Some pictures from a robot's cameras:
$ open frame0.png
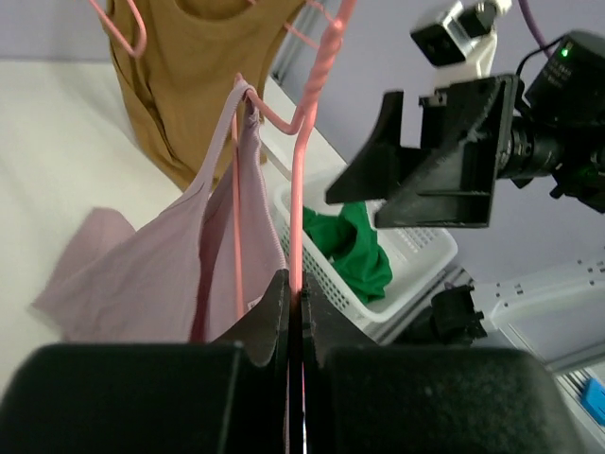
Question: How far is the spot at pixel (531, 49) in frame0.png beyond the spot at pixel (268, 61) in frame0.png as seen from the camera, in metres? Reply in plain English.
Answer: It's 0.173 meters deeper.

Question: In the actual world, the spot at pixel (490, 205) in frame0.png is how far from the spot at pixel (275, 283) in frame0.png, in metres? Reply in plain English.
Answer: Roughly 0.190 meters in a straight line.

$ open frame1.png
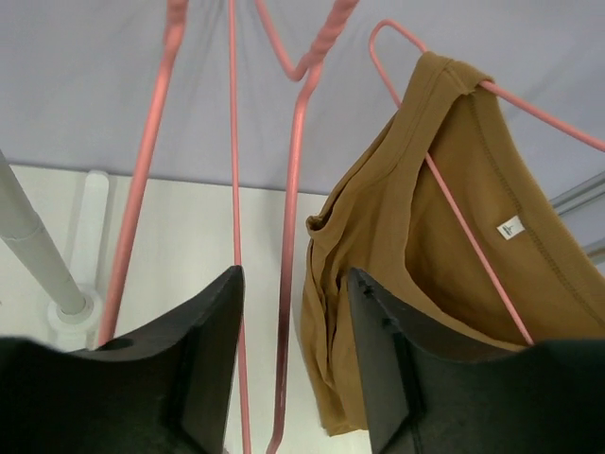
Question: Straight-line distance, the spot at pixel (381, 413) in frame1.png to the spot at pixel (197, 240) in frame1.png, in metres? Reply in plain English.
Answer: 0.473 meters or so.

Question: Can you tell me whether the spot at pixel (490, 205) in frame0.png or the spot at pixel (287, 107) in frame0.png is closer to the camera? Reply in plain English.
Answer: Going with the spot at pixel (490, 205) in frame0.png.

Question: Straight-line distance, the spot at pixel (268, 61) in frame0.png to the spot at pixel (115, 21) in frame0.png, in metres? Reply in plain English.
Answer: Straight line: 0.231 meters.

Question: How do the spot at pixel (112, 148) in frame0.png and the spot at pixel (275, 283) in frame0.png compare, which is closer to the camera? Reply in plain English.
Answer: Closer: the spot at pixel (275, 283) in frame0.png

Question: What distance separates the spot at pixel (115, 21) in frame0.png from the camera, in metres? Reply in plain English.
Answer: About 0.520 meters from the camera.

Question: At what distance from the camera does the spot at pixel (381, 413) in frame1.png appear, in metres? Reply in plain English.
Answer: Somewhere near 0.092 meters.

